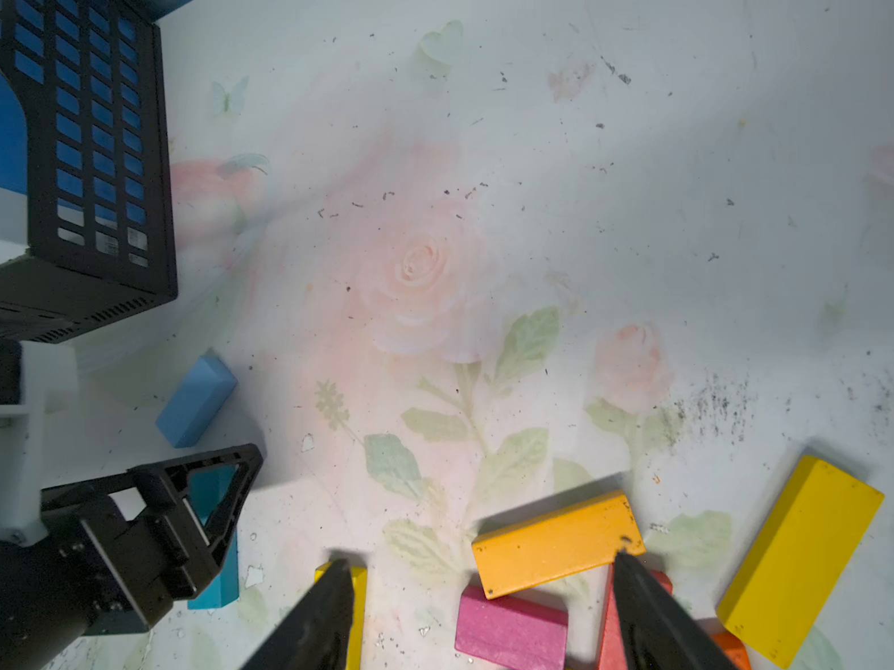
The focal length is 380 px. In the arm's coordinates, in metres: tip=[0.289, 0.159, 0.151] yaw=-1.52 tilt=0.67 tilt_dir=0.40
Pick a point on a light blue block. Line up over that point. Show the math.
Light blue block: pixel (208, 385)
Spot straight below the gripper: (540, 478)
Error right in the picture ≈ -0.238 m
Error up in the picture ≈ 0.053 m
Picture right, in the arm's axes = (cos(yaw), sin(yaw)) = (cos(-1.52), sin(-1.52)) = (0.051, -0.999)
Picture up, in the arm's axes = (-sin(yaw), cos(yaw)) = (0.999, 0.051)
Move = error right · picture right + error up · picture up = -0.238 · (0.051, -0.999) + 0.053 · (0.999, 0.051) = (0.041, 0.240) m
Target = tip + move = (0.289, 0.159) + (0.041, 0.240) = (0.330, 0.399) m
Distance to move = √(0.041² + 0.240²) = 0.243 m
Lined up before the move (within 0.02 m)? 0.243 ≥ 0.02, so no
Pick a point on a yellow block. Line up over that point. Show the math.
Yellow block: pixel (827, 505)
Spot straight below the gripper: (540, 478)
Error right in the picture ≈ 0.135 m
Error up in the picture ≈ -0.004 m
Picture right, in the arm's axes = (cos(yaw), sin(yaw)) = (cos(-1.52), sin(-1.52)) = (0.051, -0.999)
Picture up, in the arm's axes = (-sin(yaw), cos(yaw)) = (0.999, 0.051)
Move = error right · picture right + error up · picture up = 0.135 · (0.051, -0.999) + (-0.004) · (0.999, 0.051) = (0.003, -0.135) m
Target = tip + move = (0.289, 0.159) + (0.003, -0.135) = (0.292, 0.024) m
Distance to move = √(0.003² + (-0.135)²) = 0.135 m
Lined up before the move (within 0.02 m)? 0.135 ≥ 0.02, so no
